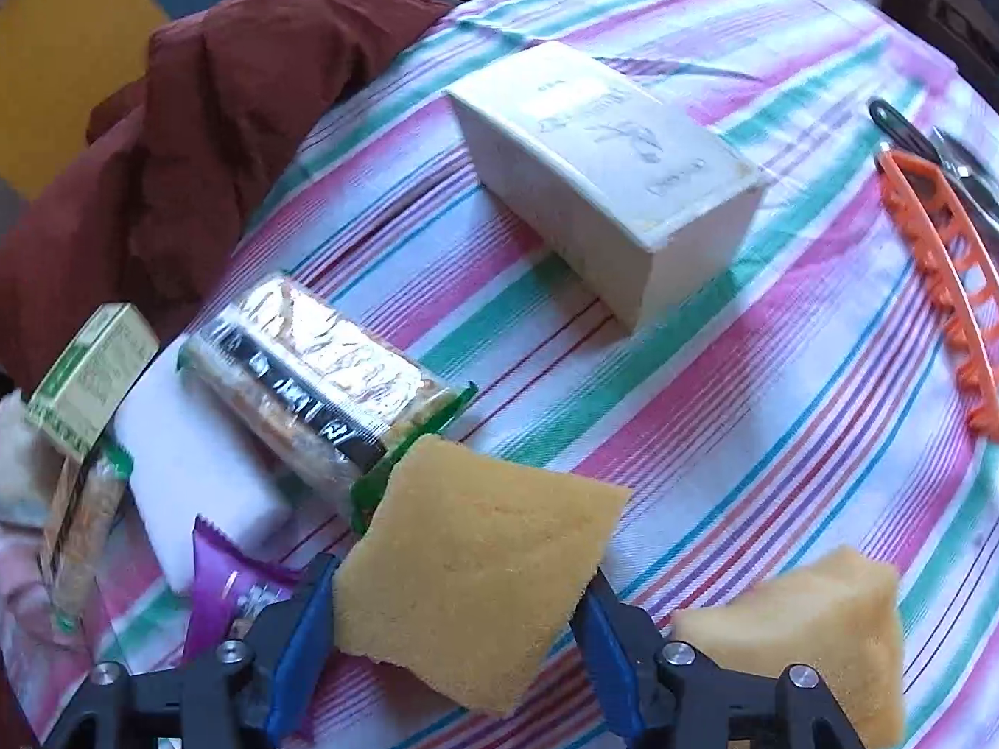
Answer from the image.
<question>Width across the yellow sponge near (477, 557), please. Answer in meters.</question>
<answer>0.053 m</answer>
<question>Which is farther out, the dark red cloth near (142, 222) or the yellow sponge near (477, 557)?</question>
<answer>the dark red cloth</answer>
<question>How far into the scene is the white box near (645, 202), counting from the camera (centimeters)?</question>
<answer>9.4 cm</answer>
